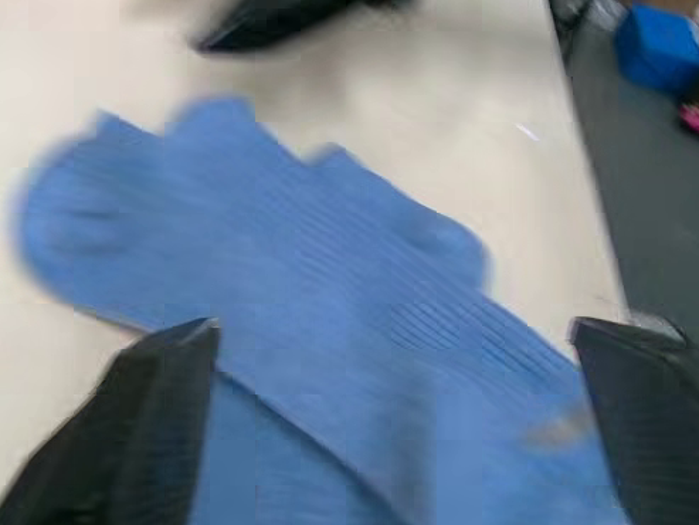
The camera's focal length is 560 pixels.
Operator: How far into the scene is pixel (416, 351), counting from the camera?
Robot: About 0.179 metres.
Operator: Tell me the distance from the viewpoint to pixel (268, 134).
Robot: 0.233 metres or so.
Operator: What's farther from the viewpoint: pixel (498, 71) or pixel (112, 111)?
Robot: Pixel (498, 71) sits farther back.
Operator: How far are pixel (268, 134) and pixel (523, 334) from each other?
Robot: My estimate is 0.128 metres.
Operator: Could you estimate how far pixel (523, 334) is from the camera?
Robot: It's roughly 0.199 metres from the lens.
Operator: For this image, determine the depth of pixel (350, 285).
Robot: Roughly 0.188 metres.
